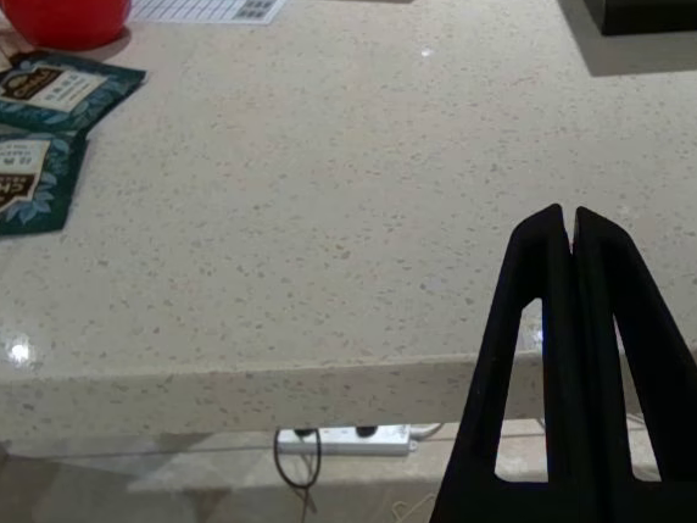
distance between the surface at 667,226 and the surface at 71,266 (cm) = 27
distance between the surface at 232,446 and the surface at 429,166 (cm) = 107
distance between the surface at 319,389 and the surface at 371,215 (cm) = 10
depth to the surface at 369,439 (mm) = 1335
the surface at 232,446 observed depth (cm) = 139
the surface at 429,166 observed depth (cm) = 41
